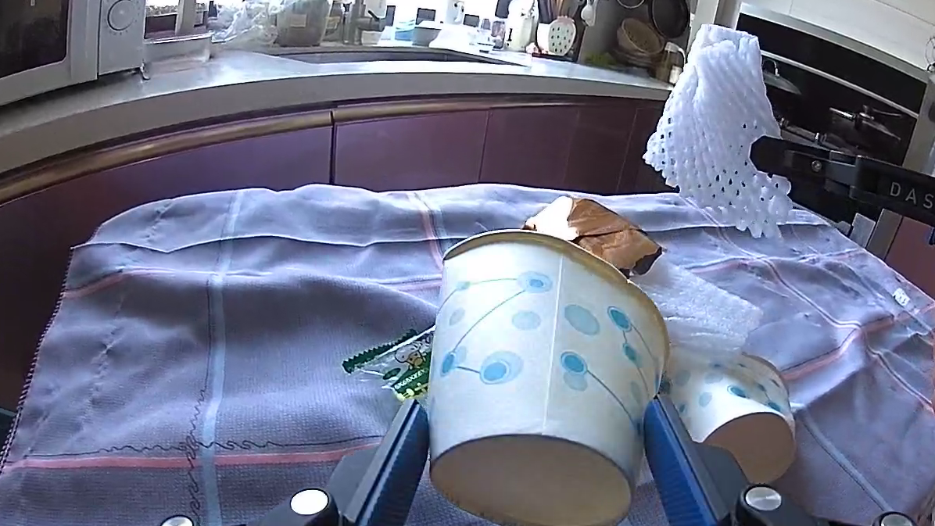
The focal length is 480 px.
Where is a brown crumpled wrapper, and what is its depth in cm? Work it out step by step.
Position in the image: (599, 233)
Opposite edges: (543, 206), (657, 259)
Size in pixels = sqrt((657 - 543)^2 + (259 - 206)^2) = 126 px
Real size ≈ 7.9 cm
Distance from the camera = focal length * real size / size in pixels = 480 * 7.9 / 126 = 30.1 cm
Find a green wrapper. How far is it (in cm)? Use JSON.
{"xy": [393, 366], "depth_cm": 22.9}
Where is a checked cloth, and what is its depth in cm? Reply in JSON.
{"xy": [216, 327], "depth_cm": 23.5}
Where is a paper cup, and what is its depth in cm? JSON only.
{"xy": [546, 373], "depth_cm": 11.5}
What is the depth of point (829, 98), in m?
1.60
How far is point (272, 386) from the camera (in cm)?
21.9
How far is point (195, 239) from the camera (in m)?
0.30
